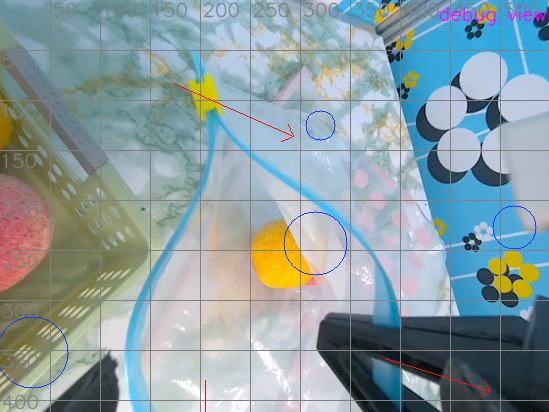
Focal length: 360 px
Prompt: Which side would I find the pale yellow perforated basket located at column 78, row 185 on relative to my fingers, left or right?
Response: Left.

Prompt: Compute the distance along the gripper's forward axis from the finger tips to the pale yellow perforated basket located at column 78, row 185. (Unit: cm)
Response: Roughly 14.7 centimetres.

